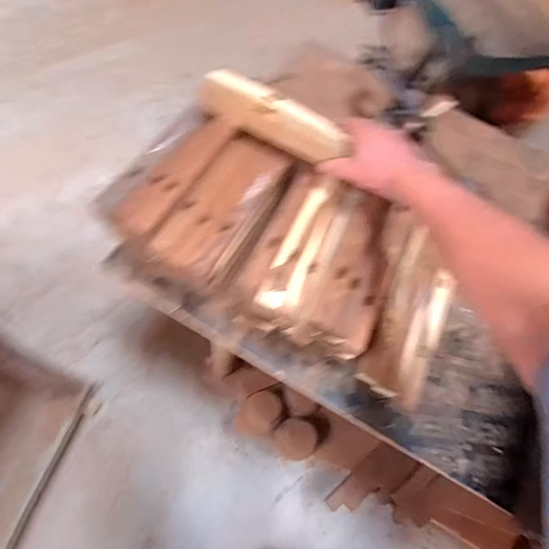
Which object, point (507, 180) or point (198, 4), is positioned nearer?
point (507, 180)

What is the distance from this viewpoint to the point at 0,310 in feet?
3.986

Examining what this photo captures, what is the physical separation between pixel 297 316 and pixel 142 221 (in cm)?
23.0

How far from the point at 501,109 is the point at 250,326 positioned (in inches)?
53.36

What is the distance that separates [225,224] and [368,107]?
0.531 m

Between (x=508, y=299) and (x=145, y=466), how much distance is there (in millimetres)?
1161

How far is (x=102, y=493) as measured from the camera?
1.093 metres

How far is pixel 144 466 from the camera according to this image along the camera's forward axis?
115.3 cm

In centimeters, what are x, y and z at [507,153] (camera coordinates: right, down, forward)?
(53.9, -28.1, 89.2)

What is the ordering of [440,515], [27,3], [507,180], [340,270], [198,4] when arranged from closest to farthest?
[340,270], [507,180], [440,515], [27,3], [198,4]

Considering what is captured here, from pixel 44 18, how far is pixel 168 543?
7.296 feet

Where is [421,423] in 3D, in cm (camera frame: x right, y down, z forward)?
(22.0, 22.3, 57.7)

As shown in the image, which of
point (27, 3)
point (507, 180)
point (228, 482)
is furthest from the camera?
point (27, 3)

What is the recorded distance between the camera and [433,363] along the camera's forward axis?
60.4 cm

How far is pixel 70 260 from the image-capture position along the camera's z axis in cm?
133.4

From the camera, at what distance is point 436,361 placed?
61.7 centimetres

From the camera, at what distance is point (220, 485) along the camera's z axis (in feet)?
3.762

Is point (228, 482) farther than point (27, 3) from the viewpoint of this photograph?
No

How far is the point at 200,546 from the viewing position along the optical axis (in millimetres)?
1081

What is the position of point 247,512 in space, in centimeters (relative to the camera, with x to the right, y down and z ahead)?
(-7.8, 69.2, 111.8)

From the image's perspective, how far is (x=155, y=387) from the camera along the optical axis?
125.3 centimetres

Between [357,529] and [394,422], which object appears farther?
[357,529]

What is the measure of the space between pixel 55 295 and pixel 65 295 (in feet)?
0.102
